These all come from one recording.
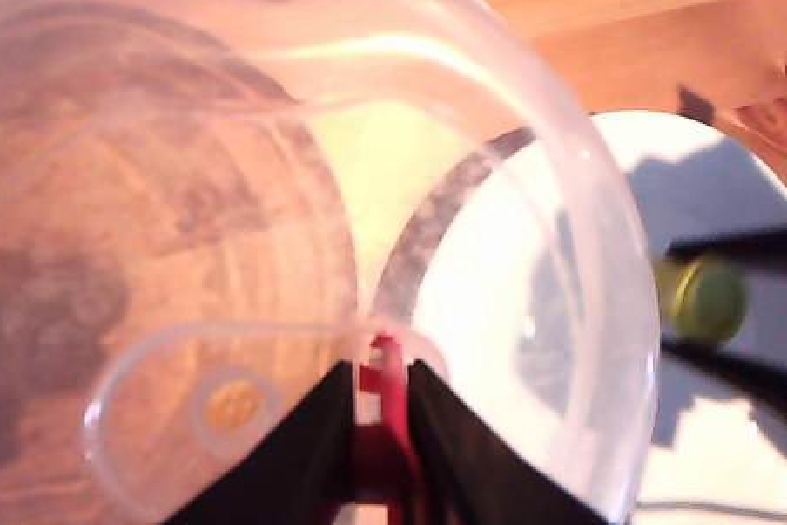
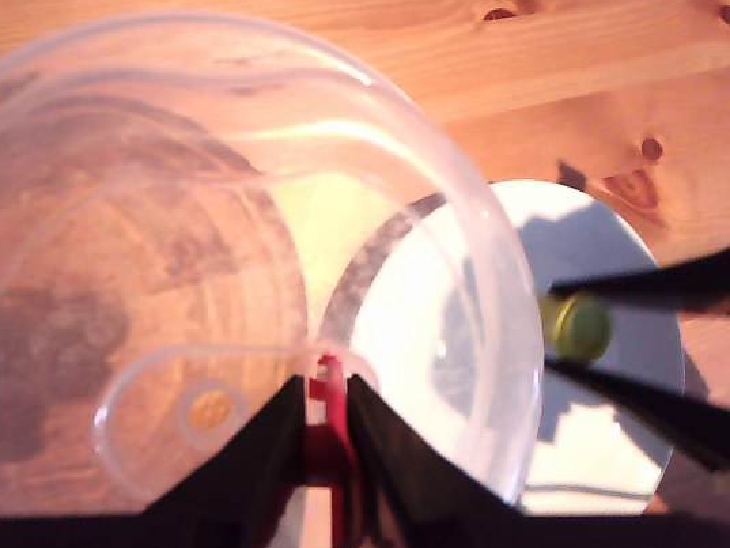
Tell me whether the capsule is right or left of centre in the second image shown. right
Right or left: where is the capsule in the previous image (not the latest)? right
